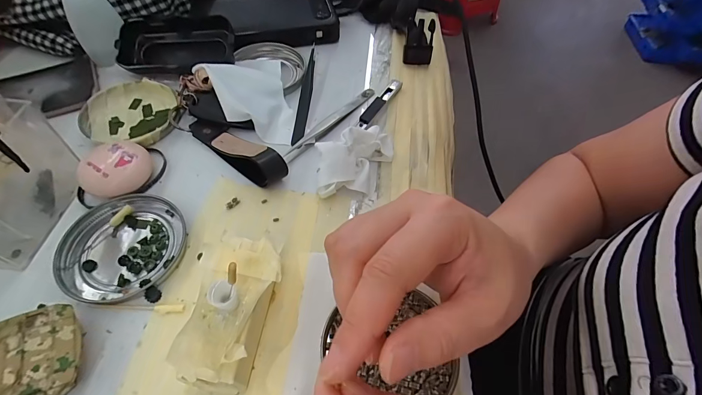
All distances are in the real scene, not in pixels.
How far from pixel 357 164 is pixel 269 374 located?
0.539ft

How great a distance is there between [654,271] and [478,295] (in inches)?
4.75

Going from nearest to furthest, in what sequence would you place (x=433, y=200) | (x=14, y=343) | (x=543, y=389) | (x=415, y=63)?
(x=433, y=200)
(x=14, y=343)
(x=543, y=389)
(x=415, y=63)

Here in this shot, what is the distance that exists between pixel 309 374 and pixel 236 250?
0.276ft

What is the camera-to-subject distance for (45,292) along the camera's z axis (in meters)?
0.220

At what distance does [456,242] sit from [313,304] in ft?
0.378

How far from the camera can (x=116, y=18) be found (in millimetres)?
328

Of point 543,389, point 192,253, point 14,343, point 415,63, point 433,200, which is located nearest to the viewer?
point 433,200

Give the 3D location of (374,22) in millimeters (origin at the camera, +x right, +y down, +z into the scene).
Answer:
(29, -214, 417)

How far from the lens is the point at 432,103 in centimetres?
33.5

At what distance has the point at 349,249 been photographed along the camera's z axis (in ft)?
0.492

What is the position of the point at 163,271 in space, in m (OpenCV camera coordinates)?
(-0.125, 0.049, 0.230)

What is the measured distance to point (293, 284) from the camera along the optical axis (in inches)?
9.09

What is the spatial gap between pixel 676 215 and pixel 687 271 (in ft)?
0.106

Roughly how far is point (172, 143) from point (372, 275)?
24.1 cm

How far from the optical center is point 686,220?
183 mm

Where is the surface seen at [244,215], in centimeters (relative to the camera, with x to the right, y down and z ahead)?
(-8.1, 1.3, 25.9)

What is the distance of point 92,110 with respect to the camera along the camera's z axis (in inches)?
12.05

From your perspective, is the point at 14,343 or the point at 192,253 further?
the point at 192,253

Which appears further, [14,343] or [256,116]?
[256,116]

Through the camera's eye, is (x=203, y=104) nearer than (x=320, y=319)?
No

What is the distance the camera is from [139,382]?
0.642 ft

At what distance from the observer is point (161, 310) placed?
8.55 inches
